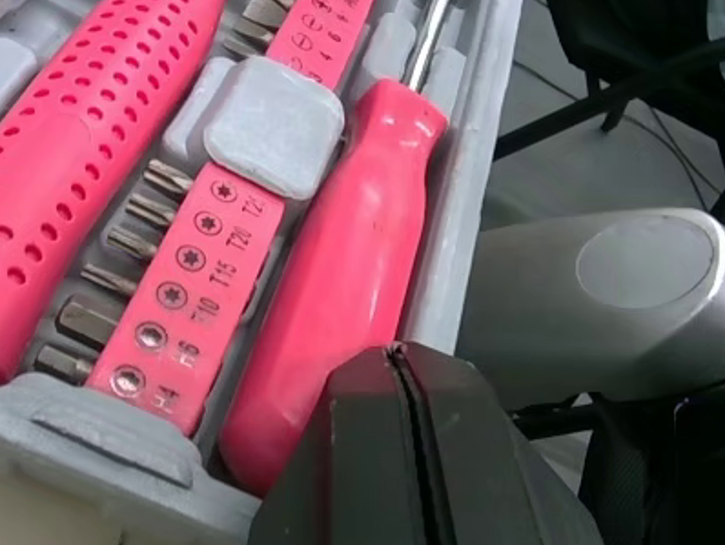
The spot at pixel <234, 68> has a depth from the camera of 13.6 cm.
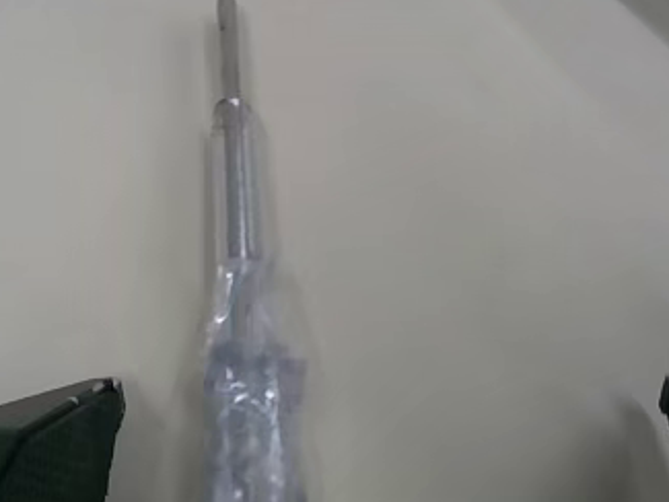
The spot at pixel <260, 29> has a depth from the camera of 13.2 cm.
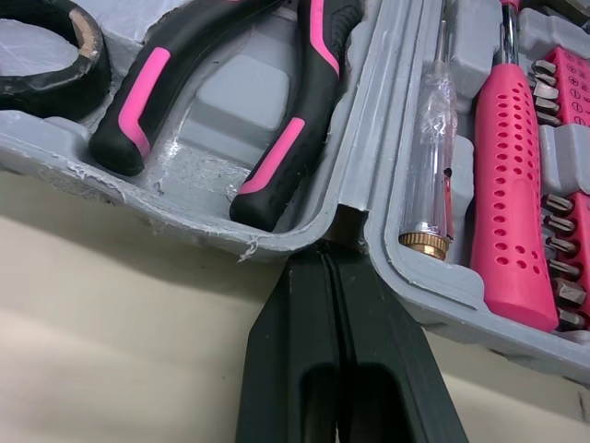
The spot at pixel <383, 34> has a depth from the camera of 12.3 cm.
